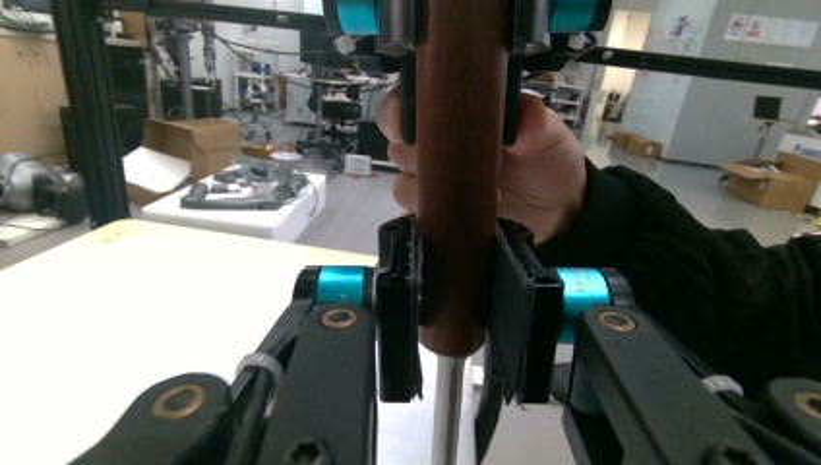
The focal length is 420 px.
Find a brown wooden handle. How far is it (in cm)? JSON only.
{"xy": [463, 28], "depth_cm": 8.1}
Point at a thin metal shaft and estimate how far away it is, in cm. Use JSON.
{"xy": [452, 365], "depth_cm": 10.7}
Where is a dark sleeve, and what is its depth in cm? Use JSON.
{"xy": [729, 291], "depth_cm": 25.8}
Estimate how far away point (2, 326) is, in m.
0.406
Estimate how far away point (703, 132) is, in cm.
412.4
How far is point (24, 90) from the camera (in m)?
2.404
